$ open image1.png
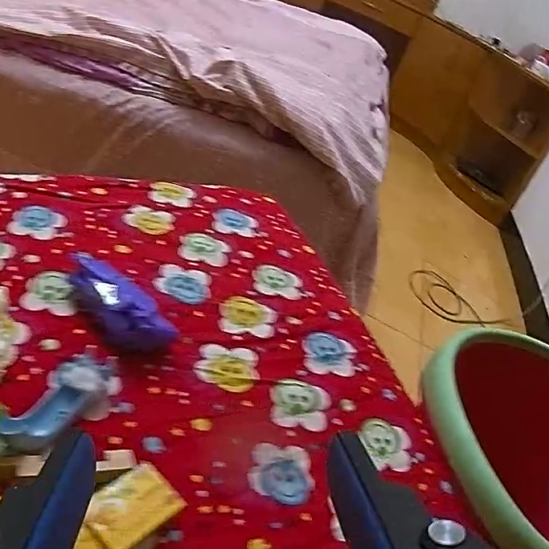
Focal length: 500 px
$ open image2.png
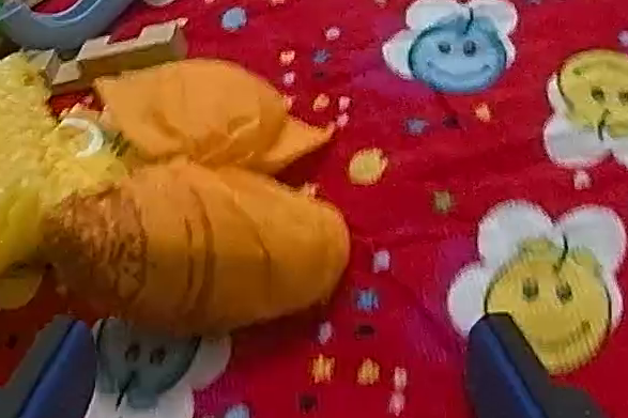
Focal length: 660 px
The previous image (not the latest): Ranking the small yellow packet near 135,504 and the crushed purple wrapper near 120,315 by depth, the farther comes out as the crushed purple wrapper.
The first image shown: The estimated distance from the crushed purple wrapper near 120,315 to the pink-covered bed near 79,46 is 0.836 meters.
